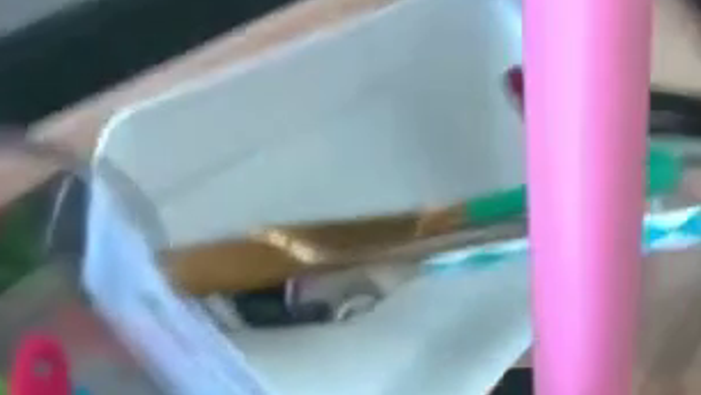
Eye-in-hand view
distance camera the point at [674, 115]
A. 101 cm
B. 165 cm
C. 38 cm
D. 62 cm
C
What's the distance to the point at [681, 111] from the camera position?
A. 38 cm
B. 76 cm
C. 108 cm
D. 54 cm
A
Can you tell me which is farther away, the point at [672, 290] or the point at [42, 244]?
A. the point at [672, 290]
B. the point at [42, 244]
A
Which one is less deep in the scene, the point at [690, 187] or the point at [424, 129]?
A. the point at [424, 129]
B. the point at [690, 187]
A
